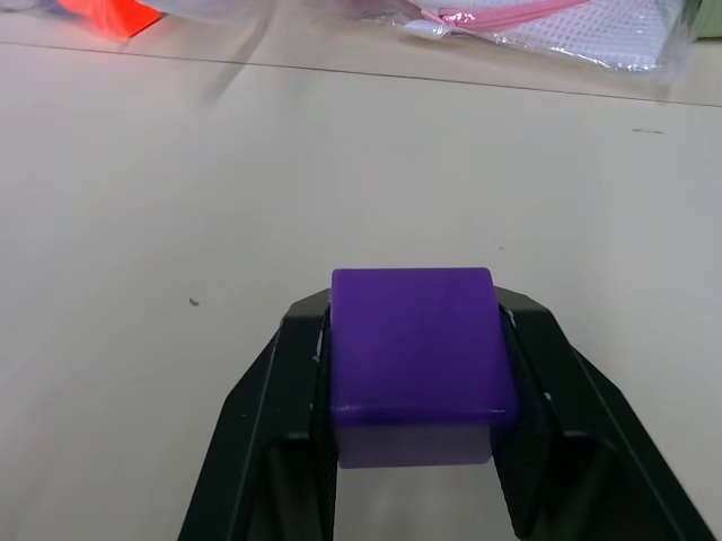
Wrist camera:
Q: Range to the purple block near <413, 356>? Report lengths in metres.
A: Its depth is about 0.067 m.
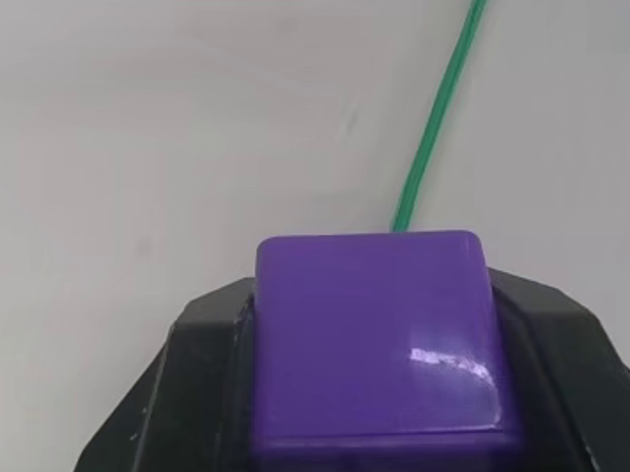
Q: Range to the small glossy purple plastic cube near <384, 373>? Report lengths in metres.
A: Its depth is about 0.076 m.
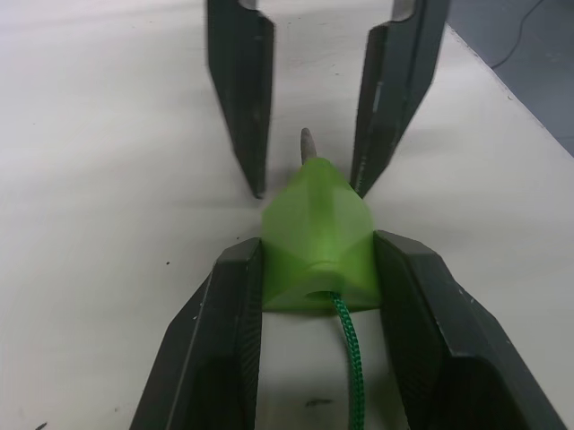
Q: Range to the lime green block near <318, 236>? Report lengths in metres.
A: Its depth is about 0.078 m.
